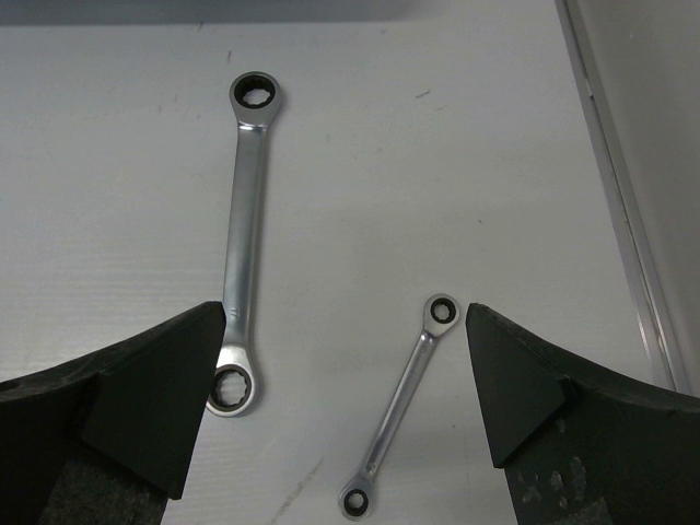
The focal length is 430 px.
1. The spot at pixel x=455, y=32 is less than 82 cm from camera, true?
yep
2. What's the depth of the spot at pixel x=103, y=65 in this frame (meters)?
0.309 m
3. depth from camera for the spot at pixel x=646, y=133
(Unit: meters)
0.345 m
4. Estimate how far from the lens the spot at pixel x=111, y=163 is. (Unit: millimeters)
288 mm
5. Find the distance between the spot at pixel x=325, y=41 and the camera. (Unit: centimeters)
32.9 cm
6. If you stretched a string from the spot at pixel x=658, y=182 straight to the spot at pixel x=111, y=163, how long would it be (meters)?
0.408 m
